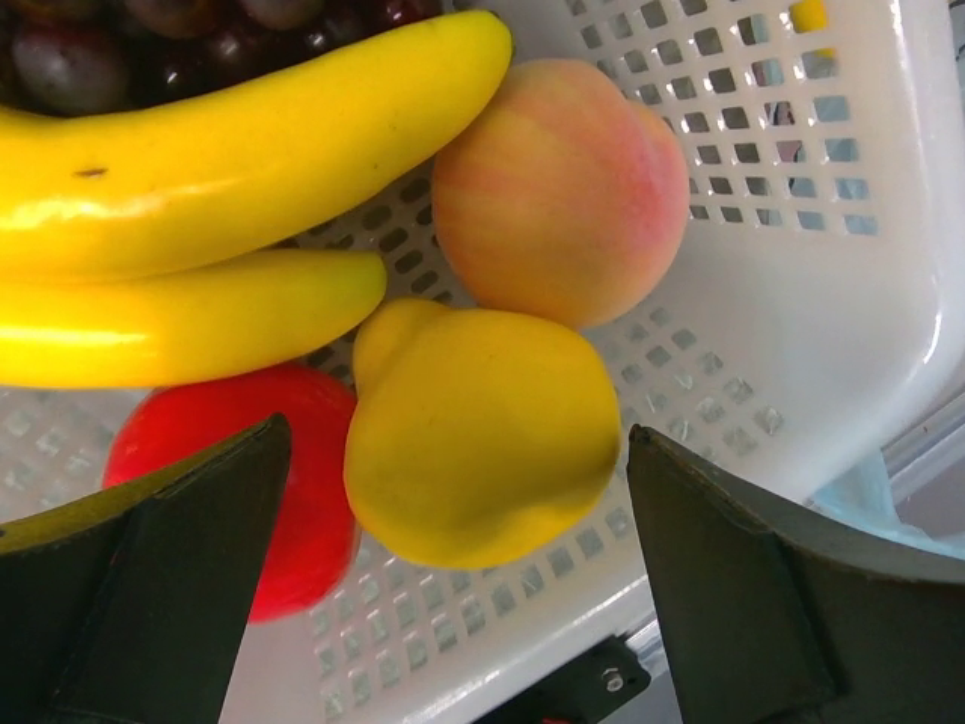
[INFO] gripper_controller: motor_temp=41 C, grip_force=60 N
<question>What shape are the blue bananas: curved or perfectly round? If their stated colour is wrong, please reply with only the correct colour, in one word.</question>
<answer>Yellow</answer>
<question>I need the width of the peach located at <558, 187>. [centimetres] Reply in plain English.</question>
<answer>The real-world width of the peach located at <558, 187> is close to 6.6 cm.</answer>
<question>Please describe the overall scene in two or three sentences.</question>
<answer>Several brightly coloured fruits, or imitations of them, rest in a white plastic basket with perforated sides and base. They include yellow bananas, dark grapes, a peach-like fruit, a rounded yellow fruit and a red one. Two dark gripper fingers extend into view from the lower edge.</answer>
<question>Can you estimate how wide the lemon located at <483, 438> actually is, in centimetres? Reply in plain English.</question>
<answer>The true width of the lemon located at <483, 438> is 6.6 cm.</answer>
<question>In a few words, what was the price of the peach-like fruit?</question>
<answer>The photo cannot show that.</answer>
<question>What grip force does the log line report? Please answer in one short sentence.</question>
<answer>The reported grip force is 60 N.</answer>
